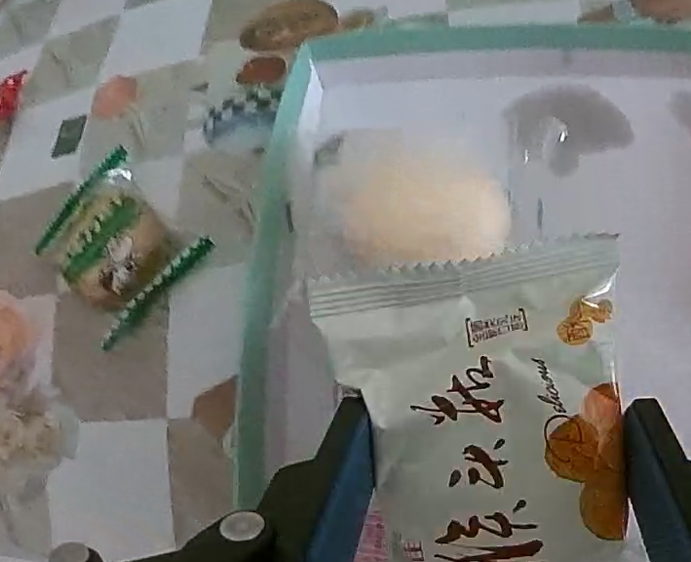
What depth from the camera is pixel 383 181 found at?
19.5 centimetres

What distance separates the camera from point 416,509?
11.0 cm

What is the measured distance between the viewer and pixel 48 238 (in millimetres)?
265

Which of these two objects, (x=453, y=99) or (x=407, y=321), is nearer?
(x=407, y=321)

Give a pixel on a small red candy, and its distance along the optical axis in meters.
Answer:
(1,102), 0.312 meters

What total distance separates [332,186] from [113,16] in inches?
9.57

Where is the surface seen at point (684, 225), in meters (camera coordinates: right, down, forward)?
(0.130, -0.021, 0.205)

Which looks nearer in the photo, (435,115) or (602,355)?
(602,355)

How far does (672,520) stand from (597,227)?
159 millimetres

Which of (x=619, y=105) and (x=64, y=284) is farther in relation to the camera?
(x=64, y=284)

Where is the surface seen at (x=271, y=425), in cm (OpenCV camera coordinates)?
(-2.7, 5.0, 20.7)

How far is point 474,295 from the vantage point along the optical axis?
116mm

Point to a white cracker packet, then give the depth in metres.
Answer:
[488,429], 0.108 metres

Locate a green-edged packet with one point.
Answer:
(123, 249)

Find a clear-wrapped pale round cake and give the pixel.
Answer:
[425, 205]

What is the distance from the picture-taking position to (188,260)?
9.65 inches

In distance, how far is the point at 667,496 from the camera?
0.077m

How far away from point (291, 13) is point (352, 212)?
16.0 cm

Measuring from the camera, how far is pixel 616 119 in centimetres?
22.8

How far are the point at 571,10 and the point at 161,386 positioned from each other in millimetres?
255

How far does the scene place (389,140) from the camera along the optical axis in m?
0.204
